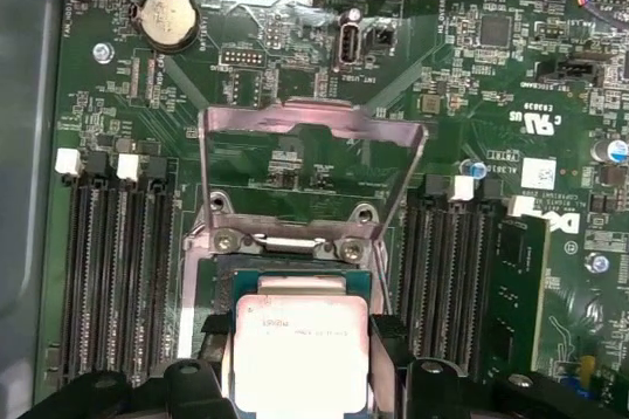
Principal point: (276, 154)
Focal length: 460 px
**Question:** in camera coordinates (x right, y down, z forward), what is the position of the chip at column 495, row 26? use mm.
**Answer:** (85, -49, 177)

